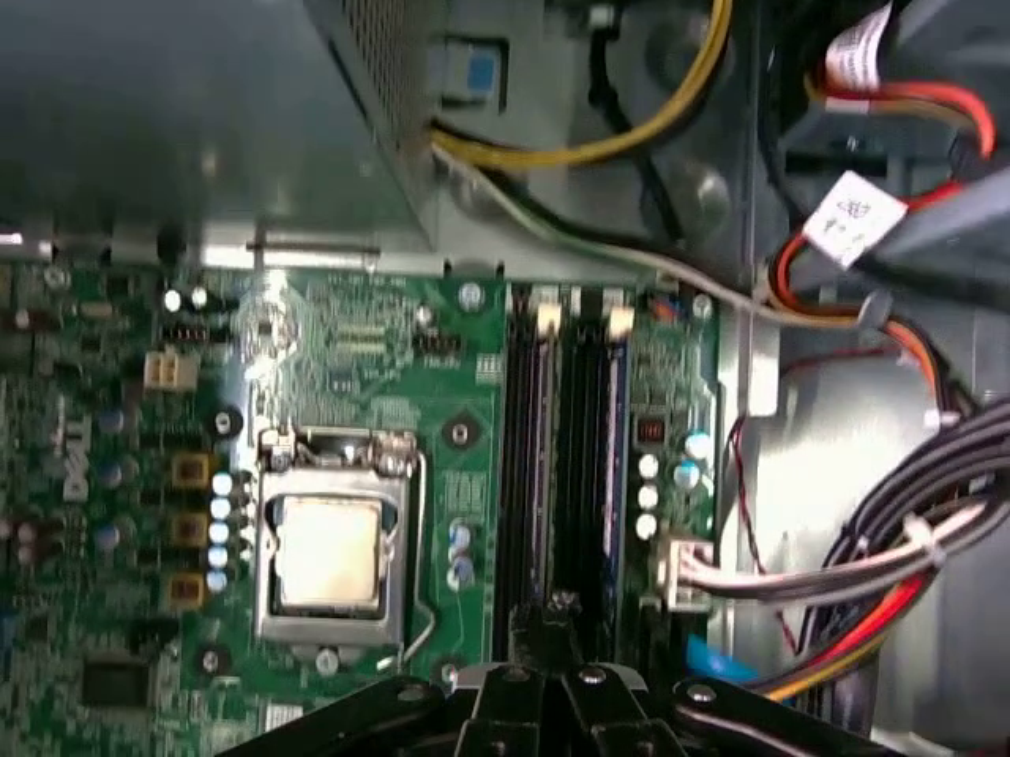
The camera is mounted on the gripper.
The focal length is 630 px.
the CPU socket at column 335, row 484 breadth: 46 millimetres
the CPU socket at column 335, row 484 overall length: 66 millimetres
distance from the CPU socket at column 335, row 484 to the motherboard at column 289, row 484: 14 millimetres
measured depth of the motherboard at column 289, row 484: 191 millimetres
